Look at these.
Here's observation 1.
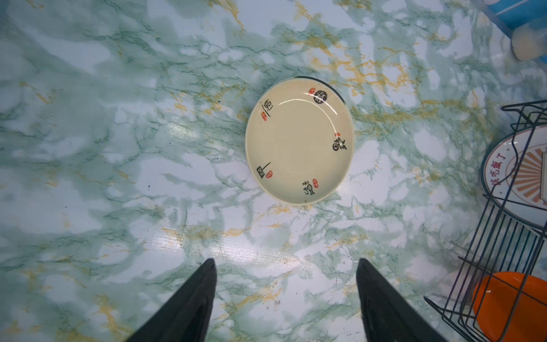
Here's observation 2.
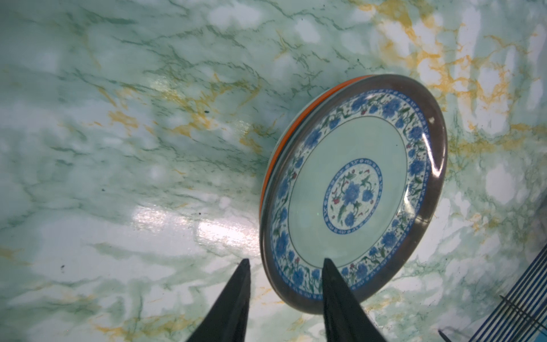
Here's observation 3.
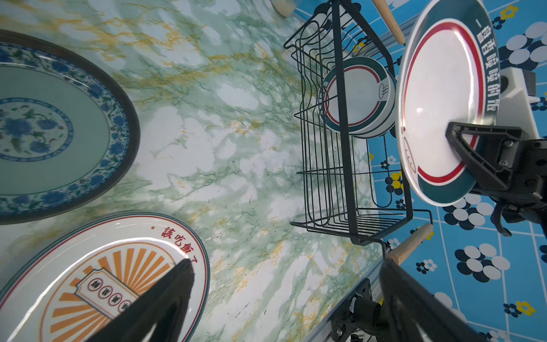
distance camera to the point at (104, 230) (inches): 8
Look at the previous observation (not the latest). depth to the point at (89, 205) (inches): 4
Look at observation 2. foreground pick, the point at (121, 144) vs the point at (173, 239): point at (121, 144)
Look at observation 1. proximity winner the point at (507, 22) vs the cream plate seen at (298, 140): cream plate seen at (298, 140)
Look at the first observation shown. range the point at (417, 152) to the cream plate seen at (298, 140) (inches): 9
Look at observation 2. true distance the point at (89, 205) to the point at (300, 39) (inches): 6
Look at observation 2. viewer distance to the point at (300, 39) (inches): 5
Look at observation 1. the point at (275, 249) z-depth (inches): 11
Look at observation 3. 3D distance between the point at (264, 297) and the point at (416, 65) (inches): 15
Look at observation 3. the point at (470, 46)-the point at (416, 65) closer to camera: point at (416, 65)
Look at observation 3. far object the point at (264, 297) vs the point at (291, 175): point at (291, 175)
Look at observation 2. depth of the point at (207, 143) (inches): 5
